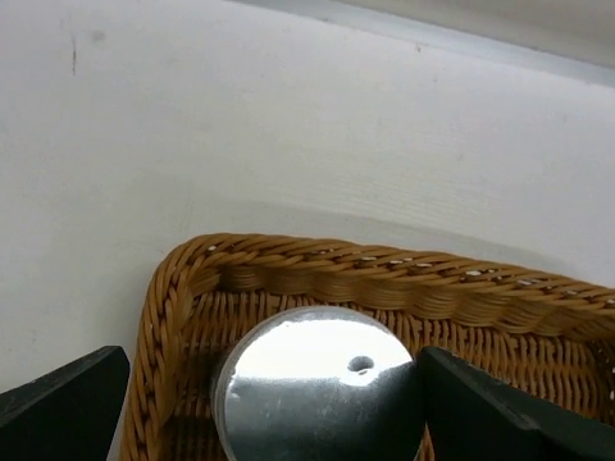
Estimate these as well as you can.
Question: Forward distance along the approach axis, fingertips to the wicker tray at (601, 352) (millimetres)?
Answer: About 89mm along the axis.

Question: How far to the side of the end effector does the silver-capped jar at (317, 401) lie (millimetres)?
Answer: 13mm to the right, approximately.

Question: What depth would a depth sensor at the camera report for the silver-capped jar at (317, 401) (millimetres)?
Answer: 136mm or so.

Question: Should you shift left or right to be lined up with the wicker tray at (601, 352)?
Answer: Pretty sure it's right.

